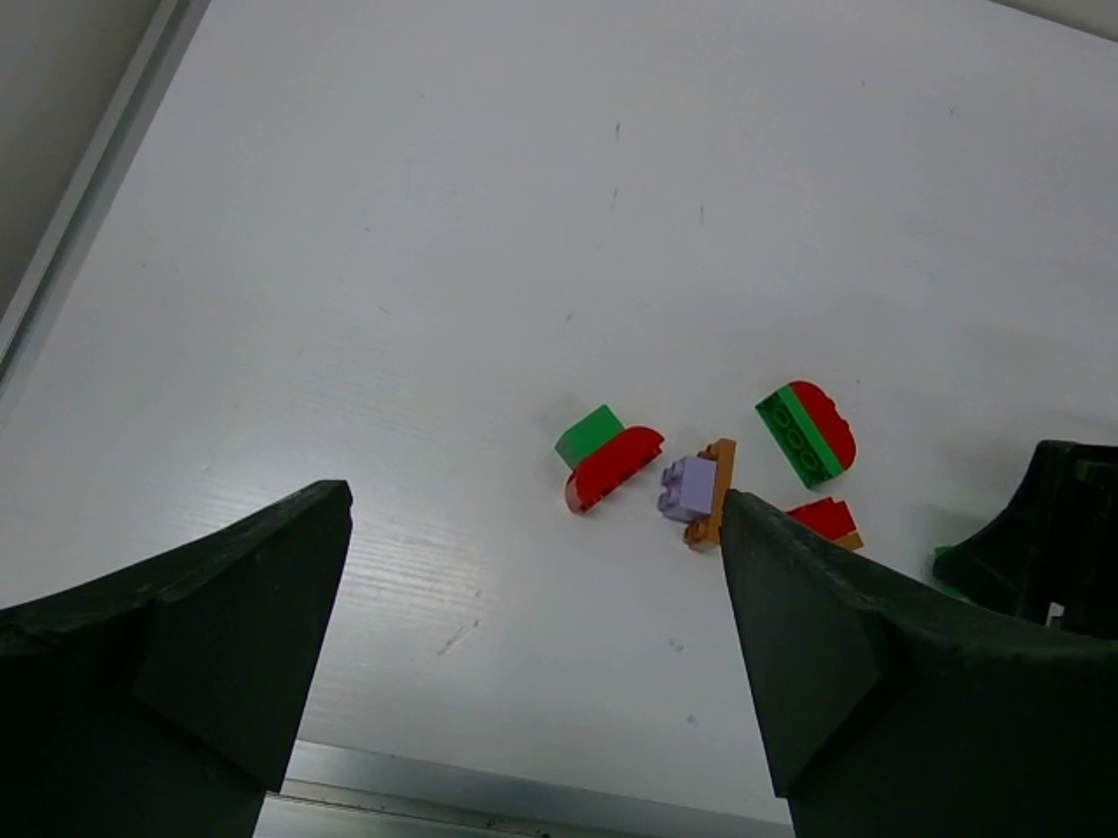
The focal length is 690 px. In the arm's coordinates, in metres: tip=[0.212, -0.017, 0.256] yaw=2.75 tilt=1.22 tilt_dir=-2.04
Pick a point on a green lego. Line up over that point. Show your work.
Green lego: at (591, 432)
Where the gripper would land: (462, 598)
Offset right in the picture: about 0.066 m
Offset up in the picture: about 0.091 m
Picture right, in the arm's axes = (cos(yaw), sin(yaw)) = (cos(2.75), sin(2.75)) = (-0.924, 0.382)
Picture up, in the arm's axes = (-sin(yaw), cos(yaw)) = (-0.382, -0.924)
Move = offset right * picture right + offset up * picture up = 0.066 * (-0.924, 0.382) + 0.091 * (-0.382, -0.924) = (-0.096, -0.059) m
New position = tip + move = (0.212, -0.017) + (-0.096, -0.059) = (0.116, -0.076) m
Distance to move = sqrt((-0.096)^2 + (-0.059)^2) = 0.113 m
Lined up already (within 0.02 m)? 0.113 >= 0.02, so no
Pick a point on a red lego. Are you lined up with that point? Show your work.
Red lego: at (634, 446)
Where the gripper would land: (462, 598)
Offset right in the picture: about 0.091 m
Offset up in the picture: about 0.084 m
Picture right, in the arm's axes = (cos(yaw), sin(yaw)) = (cos(2.75), sin(2.75)) = (-0.924, 0.382)
Picture up, in the arm's axes = (-sin(yaw), cos(yaw)) = (-0.382, -0.924)
Move = offset right * picture right + offset up * picture up = 0.091 * (-0.924, 0.382) + 0.084 * (-0.382, -0.924) = (-0.116, -0.043) m
New position = tip + move = (0.212, -0.017) + (-0.116, -0.043) = (0.096, -0.060) m
Distance to move = sqrt((-0.116)^2 + (-0.043)^2) = 0.124 m
Lined up (within 0.02 m)? 0.124 >= 0.02, so no
